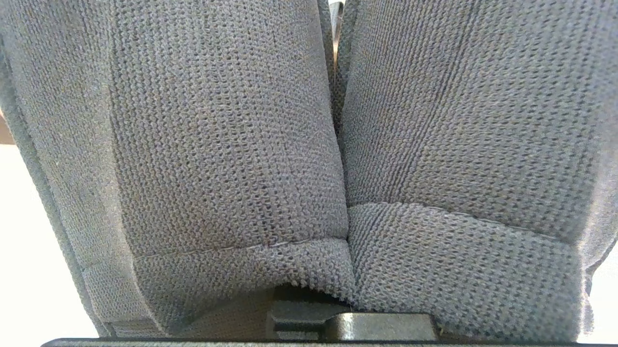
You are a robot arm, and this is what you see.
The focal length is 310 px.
Compare the spot at x=24, y=202 with the spot at x=72, y=316: which one is closer to the camera?
A: the spot at x=24, y=202
B: the spot at x=72, y=316
=> B
Depth reading at the spot at x=43, y=263?
A: 14.8 centimeters
B: 70.0 centimeters
C: 152.5 centimeters
D: 32.2 centimeters
=> B
What distance is there between the spot at x=14, y=279 and the spot at x=72, y=316?
A: 35.8 centimeters
B: 8.2 centimeters
C: 17.1 centimeters
=> C
how far away is the spot at x=66, y=298 from the camera in this shot
A: 129.3 centimeters
B: 33.5 centimeters
C: 65.8 centimeters
D: 253.8 centimeters
=> C
